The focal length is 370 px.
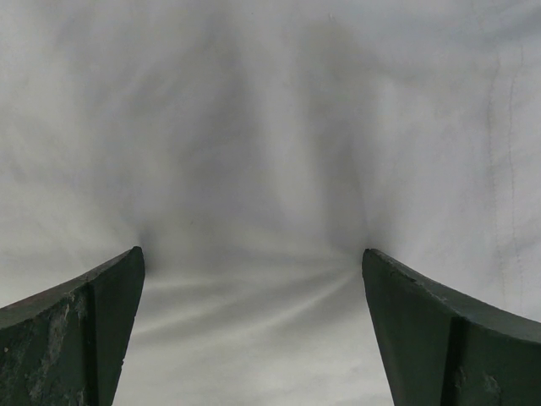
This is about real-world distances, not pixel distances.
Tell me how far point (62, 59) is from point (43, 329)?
95 mm

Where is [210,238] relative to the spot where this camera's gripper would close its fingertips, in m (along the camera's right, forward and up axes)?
(-0.017, -0.002, 0.007)

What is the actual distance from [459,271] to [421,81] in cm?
7.9

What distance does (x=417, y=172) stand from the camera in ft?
0.457

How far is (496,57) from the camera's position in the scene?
12.7cm

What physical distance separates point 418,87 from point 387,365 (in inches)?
3.79

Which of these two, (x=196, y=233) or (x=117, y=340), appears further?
(x=196, y=233)

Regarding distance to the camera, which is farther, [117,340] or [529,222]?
[529,222]

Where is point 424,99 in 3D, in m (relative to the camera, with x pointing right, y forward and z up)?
(0.055, 0.131, 0.037)

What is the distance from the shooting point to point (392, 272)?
0.386 ft

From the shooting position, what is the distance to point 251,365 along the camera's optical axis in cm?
16.7

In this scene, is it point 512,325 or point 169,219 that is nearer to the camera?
point 512,325

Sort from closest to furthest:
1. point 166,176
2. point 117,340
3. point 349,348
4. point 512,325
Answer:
1. point 512,325
2. point 117,340
3. point 166,176
4. point 349,348

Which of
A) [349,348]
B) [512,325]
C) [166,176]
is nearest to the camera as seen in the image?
[512,325]

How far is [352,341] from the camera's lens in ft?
0.534

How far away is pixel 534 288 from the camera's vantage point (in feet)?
0.509

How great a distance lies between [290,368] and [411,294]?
88 mm

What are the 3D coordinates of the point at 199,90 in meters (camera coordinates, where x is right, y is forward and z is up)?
(-0.026, 0.130, 0.040)

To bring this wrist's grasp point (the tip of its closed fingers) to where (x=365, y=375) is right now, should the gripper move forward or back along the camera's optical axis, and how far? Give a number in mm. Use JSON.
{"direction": "forward", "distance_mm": 20}

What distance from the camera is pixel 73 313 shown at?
0.090m

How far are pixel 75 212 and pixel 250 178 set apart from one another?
72mm

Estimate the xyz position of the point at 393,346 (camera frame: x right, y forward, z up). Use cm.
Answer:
(3.9, 11.6, -4.6)

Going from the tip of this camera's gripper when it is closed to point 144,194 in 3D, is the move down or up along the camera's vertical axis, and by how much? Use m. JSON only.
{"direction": "up", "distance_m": 0.025}

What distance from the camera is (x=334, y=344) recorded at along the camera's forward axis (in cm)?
16.3

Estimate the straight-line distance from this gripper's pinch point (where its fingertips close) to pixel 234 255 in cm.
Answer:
0.7

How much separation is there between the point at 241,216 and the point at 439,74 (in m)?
0.088

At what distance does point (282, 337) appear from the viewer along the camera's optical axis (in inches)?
6.37
